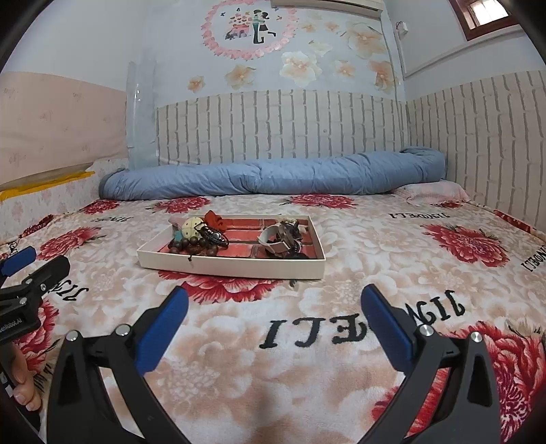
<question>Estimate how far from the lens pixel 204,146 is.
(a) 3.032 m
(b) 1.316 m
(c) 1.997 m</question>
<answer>(b)</answer>
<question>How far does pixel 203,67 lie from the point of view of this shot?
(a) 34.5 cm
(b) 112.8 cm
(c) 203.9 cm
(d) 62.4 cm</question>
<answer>(b)</answer>
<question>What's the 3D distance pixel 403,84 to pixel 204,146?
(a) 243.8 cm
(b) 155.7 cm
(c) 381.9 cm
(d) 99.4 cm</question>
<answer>(b)</answer>
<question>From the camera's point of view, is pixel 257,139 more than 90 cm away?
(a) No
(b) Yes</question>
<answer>(b)</answer>
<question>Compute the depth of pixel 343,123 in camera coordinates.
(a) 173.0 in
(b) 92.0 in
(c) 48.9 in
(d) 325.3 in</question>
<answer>(c)</answer>
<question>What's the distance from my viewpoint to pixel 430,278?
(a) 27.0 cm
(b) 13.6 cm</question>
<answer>(a)</answer>
